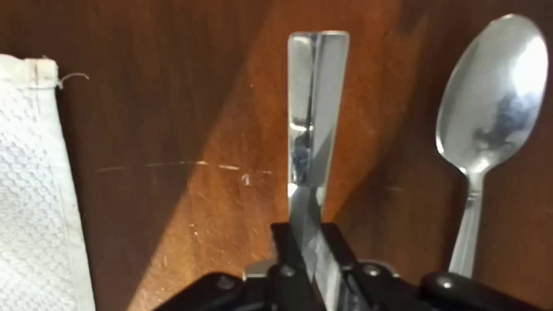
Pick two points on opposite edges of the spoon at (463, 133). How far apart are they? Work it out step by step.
True span ≈ 3.0 cm
Edges: (436, 123), (514, 154)
Span in pixels = sqrt((514 - 436)^2 + (154 - 123)^2) = 84 px
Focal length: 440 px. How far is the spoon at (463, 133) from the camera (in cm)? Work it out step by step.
Distance = focal length * true span / span in pixels = 440 * 3.0 / 84 = 15.7 cm
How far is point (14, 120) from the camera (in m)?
0.177
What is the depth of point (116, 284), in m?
0.205
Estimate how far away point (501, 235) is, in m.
0.181
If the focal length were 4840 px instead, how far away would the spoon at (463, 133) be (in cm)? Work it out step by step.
Distance = focal length * true span / span in pixels = 4840 * 3.0 / 84 = 172.9 cm
